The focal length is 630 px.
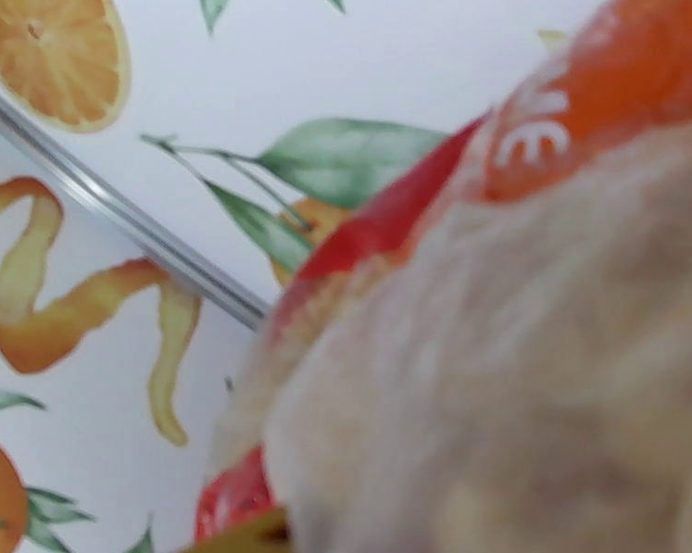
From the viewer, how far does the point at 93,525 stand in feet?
2.09

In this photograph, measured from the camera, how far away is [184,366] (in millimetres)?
773

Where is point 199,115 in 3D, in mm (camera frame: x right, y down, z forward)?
(-151, -164, 610)

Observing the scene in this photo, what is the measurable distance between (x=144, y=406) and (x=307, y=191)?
341 mm

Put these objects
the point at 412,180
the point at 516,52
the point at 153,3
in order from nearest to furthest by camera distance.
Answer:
the point at 412,180 → the point at 516,52 → the point at 153,3

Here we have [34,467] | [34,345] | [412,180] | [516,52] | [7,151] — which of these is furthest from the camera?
[7,151]

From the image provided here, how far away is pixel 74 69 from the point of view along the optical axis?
63.2cm

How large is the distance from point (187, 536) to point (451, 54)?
0.61 m

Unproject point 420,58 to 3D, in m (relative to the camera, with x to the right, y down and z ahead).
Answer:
(0.058, -0.170, 0.462)

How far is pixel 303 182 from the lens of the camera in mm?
620

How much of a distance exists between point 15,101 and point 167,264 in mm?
312

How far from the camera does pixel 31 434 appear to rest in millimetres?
641

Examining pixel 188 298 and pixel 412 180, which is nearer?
pixel 412 180

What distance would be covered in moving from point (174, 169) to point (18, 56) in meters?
0.26

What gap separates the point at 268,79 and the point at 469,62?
19.0 cm

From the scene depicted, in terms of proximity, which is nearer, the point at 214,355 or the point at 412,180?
the point at 412,180

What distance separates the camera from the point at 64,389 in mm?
683

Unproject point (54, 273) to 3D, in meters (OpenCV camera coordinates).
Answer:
(-0.372, 0.002, 0.726)

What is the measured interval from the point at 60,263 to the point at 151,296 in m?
0.13

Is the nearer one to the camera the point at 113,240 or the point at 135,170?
the point at 135,170

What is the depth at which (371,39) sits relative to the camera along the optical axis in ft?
1.53

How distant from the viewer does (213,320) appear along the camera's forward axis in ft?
2.67

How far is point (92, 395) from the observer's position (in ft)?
2.29
